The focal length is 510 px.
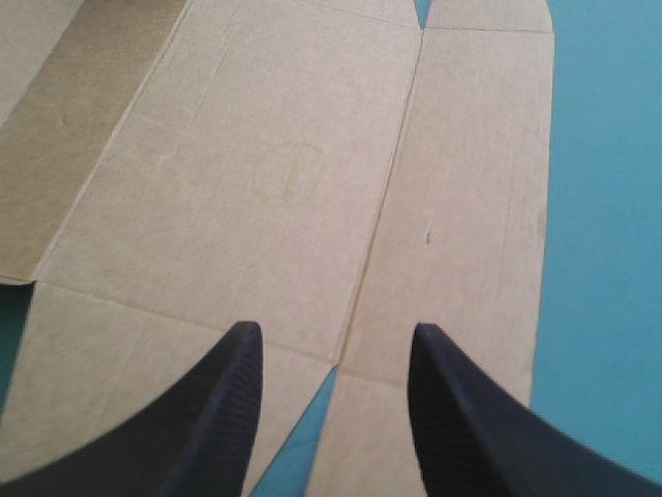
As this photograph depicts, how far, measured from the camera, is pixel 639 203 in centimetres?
32.9

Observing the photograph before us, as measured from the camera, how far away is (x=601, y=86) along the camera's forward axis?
15.01 inches

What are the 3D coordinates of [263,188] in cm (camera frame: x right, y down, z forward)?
(-4.3, -2.3, 33.3)

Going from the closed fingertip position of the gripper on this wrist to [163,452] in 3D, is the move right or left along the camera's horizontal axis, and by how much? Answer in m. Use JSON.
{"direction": "left", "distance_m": 0.023}

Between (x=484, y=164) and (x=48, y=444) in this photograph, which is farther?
(x=484, y=164)

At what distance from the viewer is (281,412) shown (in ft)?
0.880

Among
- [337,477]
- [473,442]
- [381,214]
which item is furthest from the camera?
[381,214]

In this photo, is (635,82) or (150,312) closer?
(150,312)

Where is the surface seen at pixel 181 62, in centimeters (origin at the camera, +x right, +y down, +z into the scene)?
(-11.3, -12.3, 39.0)

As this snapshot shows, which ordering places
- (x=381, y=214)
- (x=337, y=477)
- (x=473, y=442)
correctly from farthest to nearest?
(x=381, y=214) → (x=337, y=477) → (x=473, y=442)

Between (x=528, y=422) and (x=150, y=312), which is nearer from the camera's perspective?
(x=528, y=422)

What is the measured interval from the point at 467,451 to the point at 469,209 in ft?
0.869

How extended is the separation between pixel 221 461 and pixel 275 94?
0.323 meters

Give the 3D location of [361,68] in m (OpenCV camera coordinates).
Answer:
(0.025, -0.121, 0.398)

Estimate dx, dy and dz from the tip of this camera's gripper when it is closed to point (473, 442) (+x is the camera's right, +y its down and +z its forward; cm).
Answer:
(1.9, 0.0, -4.7)

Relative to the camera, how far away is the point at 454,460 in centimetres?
8.5

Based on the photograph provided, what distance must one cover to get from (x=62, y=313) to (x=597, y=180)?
0.341 meters

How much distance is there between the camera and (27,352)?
0.287 m

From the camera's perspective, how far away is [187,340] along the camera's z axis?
281 mm

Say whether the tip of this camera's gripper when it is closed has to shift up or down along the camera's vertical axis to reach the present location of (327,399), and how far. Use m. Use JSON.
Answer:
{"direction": "down", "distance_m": 0.061}

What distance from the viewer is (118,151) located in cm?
35.1

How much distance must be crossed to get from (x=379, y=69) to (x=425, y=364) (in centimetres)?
32.9

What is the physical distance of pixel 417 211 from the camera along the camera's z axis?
1.083 feet

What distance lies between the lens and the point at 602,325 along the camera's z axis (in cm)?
28.9

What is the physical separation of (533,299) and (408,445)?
0.110 meters

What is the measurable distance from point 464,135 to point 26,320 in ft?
0.994

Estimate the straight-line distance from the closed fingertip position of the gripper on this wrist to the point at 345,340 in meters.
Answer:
0.168
